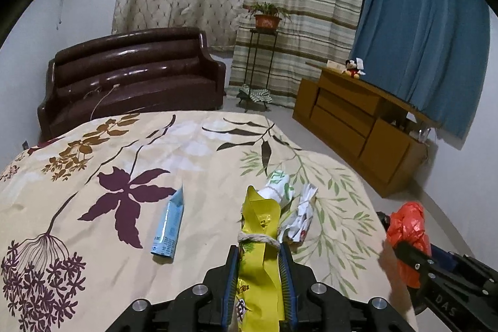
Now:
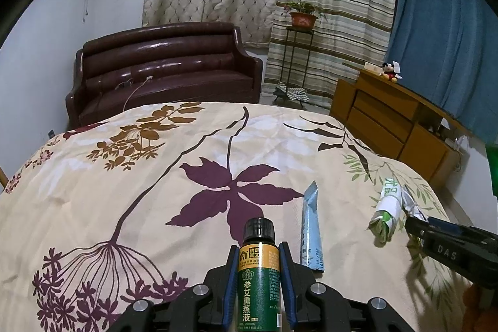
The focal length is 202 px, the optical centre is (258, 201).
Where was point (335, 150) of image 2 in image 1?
[237, 148]
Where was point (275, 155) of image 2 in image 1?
[171, 158]
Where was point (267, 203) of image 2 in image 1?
[146, 201]
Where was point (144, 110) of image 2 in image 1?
[93, 124]
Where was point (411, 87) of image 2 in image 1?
[375, 82]
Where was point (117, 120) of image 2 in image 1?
[71, 135]
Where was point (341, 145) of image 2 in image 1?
[253, 143]
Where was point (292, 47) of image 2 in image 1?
[256, 49]
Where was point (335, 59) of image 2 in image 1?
[300, 59]
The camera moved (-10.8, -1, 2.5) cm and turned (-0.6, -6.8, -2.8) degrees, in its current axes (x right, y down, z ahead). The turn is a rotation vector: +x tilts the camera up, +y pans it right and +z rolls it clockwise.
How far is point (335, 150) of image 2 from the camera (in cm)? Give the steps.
Same point in image 1: (237, 148)
Lens distortion: too large to triangulate
Depth ≈ 27.9 cm
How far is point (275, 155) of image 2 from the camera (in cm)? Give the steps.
Same point in image 1: (171, 158)
Lens distortion: too large to triangulate
Depth ≈ 24.7 cm
